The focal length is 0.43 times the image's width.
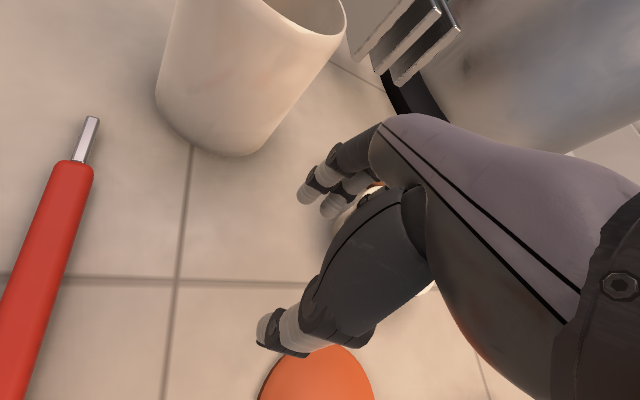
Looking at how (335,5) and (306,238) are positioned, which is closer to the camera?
(335,5)

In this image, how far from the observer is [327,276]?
0.090 m

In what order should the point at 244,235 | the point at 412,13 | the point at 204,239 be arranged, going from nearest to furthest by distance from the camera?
1. the point at 204,239
2. the point at 244,235
3. the point at 412,13

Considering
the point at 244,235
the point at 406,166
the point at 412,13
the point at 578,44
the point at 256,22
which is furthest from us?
the point at 578,44

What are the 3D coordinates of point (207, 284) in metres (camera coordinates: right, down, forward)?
(-0.082, 0.062, 0.212)

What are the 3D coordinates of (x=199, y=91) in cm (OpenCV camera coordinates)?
(-8.7, -7.9, 21.0)

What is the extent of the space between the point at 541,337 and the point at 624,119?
605mm

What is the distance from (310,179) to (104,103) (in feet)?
0.586

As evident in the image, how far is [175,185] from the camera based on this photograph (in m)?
0.230

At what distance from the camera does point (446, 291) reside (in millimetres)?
64

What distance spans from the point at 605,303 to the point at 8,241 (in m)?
0.244

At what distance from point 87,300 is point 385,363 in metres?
0.243

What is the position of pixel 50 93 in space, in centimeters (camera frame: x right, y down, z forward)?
(-19.2, -7.6, 20.6)

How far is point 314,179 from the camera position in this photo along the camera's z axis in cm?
18.0

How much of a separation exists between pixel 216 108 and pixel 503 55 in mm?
439

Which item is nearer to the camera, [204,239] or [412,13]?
[204,239]

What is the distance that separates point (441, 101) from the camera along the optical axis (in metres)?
0.508

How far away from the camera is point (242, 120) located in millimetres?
229

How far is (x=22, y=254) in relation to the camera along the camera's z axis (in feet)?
0.493

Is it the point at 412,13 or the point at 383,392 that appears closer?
the point at 383,392

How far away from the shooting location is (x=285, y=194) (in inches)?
11.44

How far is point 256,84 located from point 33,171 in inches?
5.92

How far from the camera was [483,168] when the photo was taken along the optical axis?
2.44 inches
